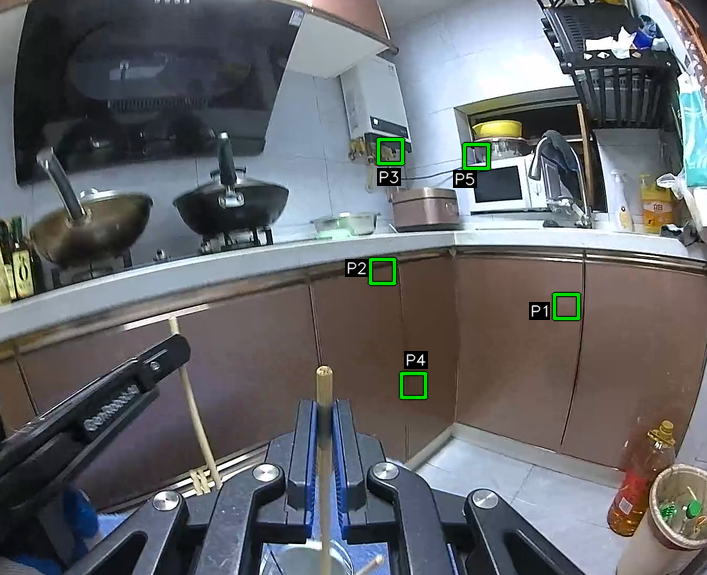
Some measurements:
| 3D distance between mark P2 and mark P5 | 113.3 cm. |
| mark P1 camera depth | 79.7 cm. |
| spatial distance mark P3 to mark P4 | 121.3 cm. |
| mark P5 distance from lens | 151.9 cm. |
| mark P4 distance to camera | 92.8 cm. |
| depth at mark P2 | 80.6 cm. |
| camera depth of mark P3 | 159.9 cm. |
